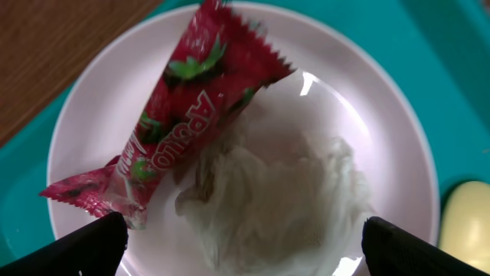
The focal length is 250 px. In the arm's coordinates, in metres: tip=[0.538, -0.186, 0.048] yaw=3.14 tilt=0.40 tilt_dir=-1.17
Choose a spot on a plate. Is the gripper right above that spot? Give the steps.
Plate: at (341, 99)
Going straight down, the gripper lands at: (254, 199)
Offset right in the picture ≈ 0.041 m
Offset up in the picture ≈ 0.051 m
Picture right, in the arm's axes = (cos(yaw), sin(yaw)) = (cos(3.14), sin(3.14)) = (-1.000, 0.002)
Picture up, in the arm's axes = (-sin(yaw), cos(yaw)) = (-0.002, -1.000)
Move = offset right × picture right + offset up × picture up = 0.041 × (-1.000, 0.002) + 0.051 × (-0.002, -1.000) = (-0.041, -0.051) m
Goal = tip + move = (0.538, -0.186) + (-0.041, -0.051) = (0.497, -0.237) m
Length of the move = √((-0.041)² + (-0.051)²) = 0.065 m
Lined up (within 0.02 m)? 0.065 ≥ 0.02, so no
